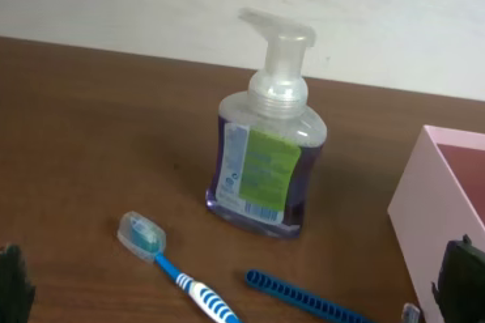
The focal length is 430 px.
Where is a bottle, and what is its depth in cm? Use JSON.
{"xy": [272, 130], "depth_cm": 29.2}
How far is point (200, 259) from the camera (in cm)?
31.2
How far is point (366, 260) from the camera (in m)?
0.33
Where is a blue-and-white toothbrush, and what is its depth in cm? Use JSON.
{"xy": [141, 237], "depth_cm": 30.0}
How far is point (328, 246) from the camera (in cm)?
34.0
